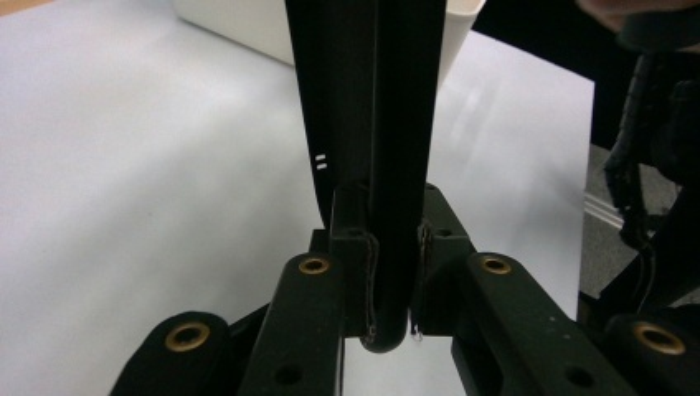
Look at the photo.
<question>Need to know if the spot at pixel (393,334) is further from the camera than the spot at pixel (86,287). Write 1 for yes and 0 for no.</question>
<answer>0</answer>
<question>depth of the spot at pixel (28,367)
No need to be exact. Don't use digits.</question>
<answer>One hundred fifty-four millimetres.</answer>
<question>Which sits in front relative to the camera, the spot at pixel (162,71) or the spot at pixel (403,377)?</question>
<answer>The spot at pixel (403,377).</answer>
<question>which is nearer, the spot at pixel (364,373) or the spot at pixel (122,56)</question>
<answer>The spot at pixel (364,373).</answer>
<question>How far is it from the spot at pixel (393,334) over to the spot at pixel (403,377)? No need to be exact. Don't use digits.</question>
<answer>One hundred eleven millimetres.</answer>
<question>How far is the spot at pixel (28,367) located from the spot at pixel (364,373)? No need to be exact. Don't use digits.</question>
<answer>One hundred forty-nine millimetres.</answer>
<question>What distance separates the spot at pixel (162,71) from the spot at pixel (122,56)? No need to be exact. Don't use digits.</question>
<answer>Thirty-seven millimetres.</answer>
